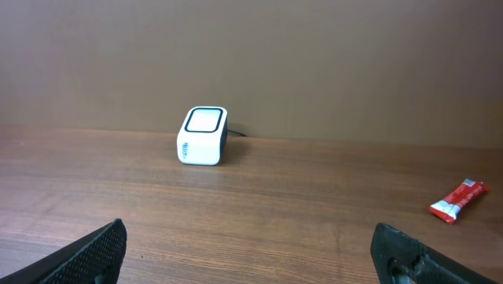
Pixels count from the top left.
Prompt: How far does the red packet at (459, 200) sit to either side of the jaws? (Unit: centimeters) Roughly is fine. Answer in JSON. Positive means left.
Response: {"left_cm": -32}

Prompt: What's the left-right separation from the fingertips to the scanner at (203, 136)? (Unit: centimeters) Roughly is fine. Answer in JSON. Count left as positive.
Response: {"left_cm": 9}

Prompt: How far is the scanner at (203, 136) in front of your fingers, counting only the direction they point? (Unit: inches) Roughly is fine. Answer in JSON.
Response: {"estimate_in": 15}

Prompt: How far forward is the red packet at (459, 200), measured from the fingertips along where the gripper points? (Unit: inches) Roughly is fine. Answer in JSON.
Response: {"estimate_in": 10}

